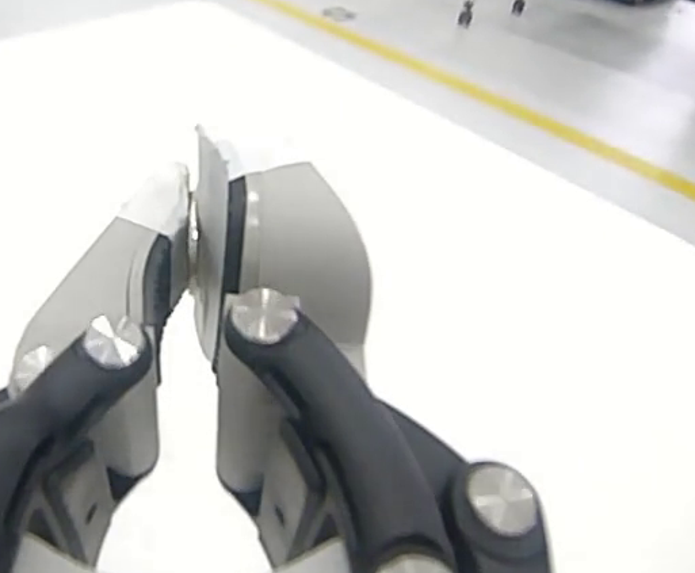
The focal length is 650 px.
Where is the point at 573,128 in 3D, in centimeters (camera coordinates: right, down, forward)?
(67.8, -48.9, 212.4)

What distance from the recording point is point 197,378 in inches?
11.61

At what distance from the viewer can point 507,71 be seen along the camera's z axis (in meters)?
2.405

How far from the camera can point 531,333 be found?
36.4cm

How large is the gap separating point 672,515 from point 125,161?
33.3 centimetres

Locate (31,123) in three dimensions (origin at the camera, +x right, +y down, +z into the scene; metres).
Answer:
(-0.225, -0.117, 0.432)

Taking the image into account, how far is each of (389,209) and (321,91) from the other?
16.3cm

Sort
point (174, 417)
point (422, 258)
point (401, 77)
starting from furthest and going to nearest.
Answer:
point (401, 77)
point (422, 258)
point (174, 417)

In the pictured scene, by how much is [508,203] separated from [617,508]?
0.677 ft

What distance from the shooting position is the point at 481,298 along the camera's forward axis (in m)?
0.376

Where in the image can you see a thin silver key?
(209, 193)

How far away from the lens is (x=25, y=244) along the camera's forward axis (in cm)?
33.6

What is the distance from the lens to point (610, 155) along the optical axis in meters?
2.029

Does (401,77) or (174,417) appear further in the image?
(401,77)

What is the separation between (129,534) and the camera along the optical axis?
0.237m

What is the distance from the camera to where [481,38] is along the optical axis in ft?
8.568

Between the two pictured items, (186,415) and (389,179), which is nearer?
(186,415)

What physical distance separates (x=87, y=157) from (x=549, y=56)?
2.473m
